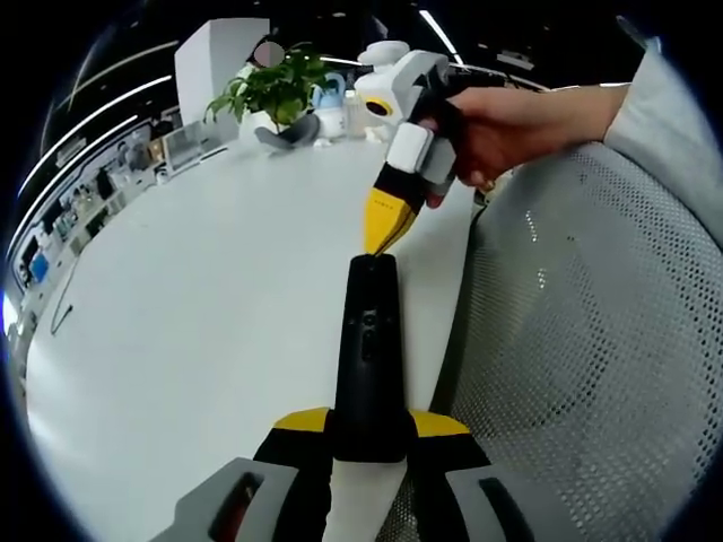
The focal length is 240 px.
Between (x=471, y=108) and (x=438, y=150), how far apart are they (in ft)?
0.138

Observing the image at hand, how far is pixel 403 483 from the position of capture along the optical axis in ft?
0.313

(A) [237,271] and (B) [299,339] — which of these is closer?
(B) [299,339]

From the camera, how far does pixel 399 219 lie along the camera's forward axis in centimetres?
15.0

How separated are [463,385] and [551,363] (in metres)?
0.063

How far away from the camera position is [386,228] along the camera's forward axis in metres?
0.153

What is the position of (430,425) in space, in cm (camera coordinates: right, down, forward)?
(2.4, 5.5, 8.7)

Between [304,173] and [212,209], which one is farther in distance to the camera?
[304,173]

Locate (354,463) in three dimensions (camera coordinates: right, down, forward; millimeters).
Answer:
(-11, 92, 104)

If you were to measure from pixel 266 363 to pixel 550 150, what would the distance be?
267 mm

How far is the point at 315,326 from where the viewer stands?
0.165m

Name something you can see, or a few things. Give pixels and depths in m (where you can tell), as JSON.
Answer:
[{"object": "long black remote control", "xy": [366, 349], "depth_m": 0.125}, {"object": "white table", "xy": [203, 294], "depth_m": 0.187}, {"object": "potted plant", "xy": [277, 89]}]

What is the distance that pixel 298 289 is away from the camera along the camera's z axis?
18.8 cm

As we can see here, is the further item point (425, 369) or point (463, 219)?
point (463, 219)

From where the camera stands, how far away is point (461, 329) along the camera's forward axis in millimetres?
177

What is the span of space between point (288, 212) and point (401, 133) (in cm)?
19.8

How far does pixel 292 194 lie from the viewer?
313 millimetres

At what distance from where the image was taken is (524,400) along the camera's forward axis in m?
0.103
